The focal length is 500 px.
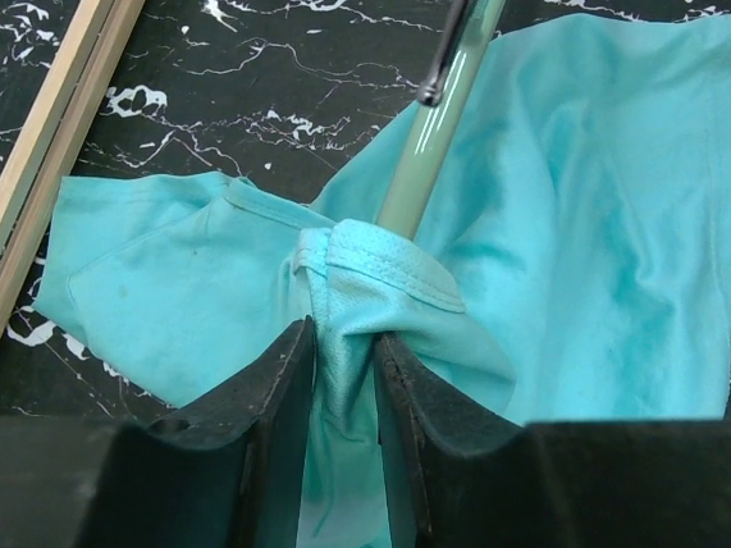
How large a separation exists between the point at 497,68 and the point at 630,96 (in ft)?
0.270

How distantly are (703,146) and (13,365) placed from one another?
0.452m

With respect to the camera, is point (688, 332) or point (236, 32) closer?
point (688, 332)

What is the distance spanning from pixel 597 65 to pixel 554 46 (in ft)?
0.111

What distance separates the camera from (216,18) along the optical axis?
0.355 meters

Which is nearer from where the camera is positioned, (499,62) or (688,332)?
(688,332)

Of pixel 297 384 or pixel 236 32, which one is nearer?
pixel 297 384

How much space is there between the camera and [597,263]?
0.928 feet

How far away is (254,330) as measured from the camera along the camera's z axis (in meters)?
0.289

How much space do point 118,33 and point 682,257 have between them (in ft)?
1.265

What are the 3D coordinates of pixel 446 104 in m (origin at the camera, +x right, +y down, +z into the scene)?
(0.021, -0.044, 0.130)

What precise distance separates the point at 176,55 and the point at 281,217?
157 millimetres

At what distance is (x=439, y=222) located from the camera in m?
0.302

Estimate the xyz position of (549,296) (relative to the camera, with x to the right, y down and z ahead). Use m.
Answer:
(0.094, 0.012, 0.260)

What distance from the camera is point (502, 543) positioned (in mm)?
39

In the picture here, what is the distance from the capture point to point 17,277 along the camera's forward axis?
321 mm

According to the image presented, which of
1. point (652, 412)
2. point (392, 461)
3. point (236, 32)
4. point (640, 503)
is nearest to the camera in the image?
point (640, 503)

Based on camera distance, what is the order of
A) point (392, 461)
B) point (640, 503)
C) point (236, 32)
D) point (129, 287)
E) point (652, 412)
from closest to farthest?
point (640, 503) < point (392, 461) < point (652, 412) < point (129, 287) < point (236, 32)

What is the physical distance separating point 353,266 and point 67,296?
0.254 meters

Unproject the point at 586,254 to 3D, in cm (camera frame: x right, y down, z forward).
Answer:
(12.2, -1.1, 28.0)

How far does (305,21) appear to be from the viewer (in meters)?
0.349

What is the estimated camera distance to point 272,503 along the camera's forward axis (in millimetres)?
77

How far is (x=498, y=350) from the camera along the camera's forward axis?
0.164 metres
